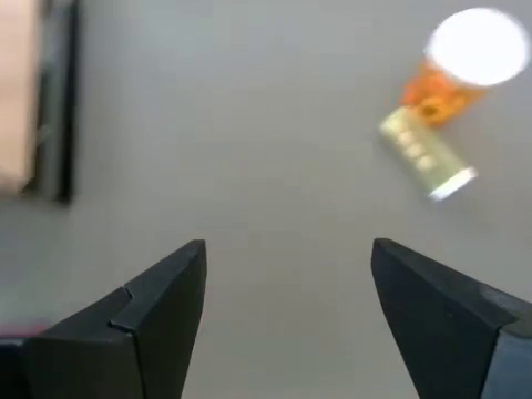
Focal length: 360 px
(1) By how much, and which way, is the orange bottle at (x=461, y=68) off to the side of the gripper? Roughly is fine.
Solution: 95 millimeters to the right
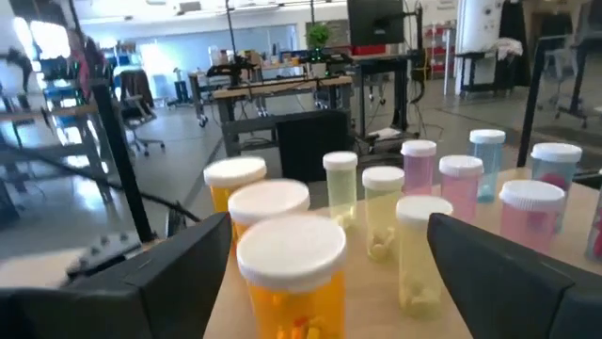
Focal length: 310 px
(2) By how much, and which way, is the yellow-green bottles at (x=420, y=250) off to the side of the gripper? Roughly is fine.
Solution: 51 millimeters to the right
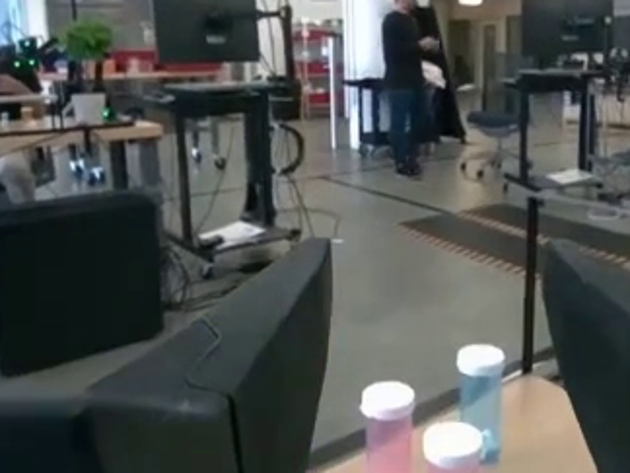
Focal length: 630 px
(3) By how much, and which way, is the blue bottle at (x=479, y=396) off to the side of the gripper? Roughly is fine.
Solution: 44 millimeters to the right
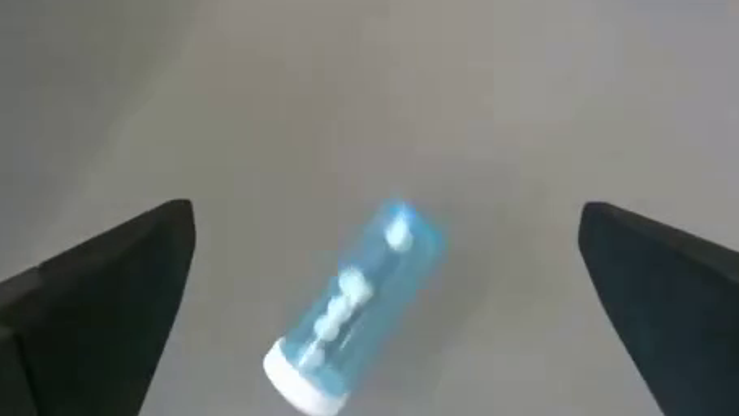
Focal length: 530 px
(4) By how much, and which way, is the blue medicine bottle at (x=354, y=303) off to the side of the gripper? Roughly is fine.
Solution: 7 millimeters to the left
